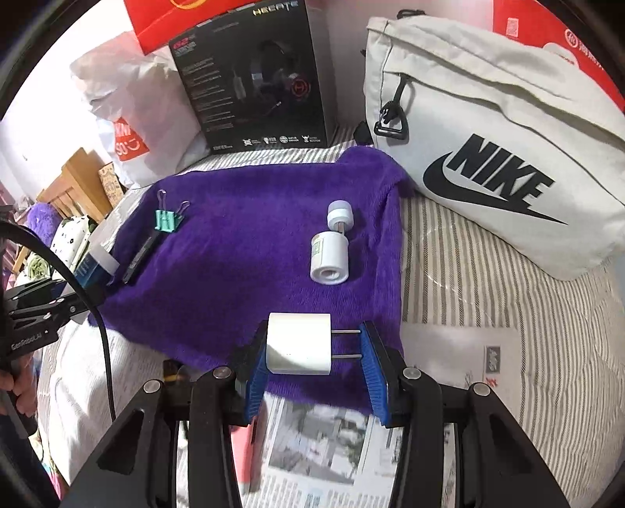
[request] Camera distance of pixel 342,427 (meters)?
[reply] 0.134 m
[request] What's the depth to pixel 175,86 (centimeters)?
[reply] 24.8 cm
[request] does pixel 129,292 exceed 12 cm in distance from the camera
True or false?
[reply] True
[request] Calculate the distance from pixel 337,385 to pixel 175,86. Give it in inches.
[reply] 17.4 in
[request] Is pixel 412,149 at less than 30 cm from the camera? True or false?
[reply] True
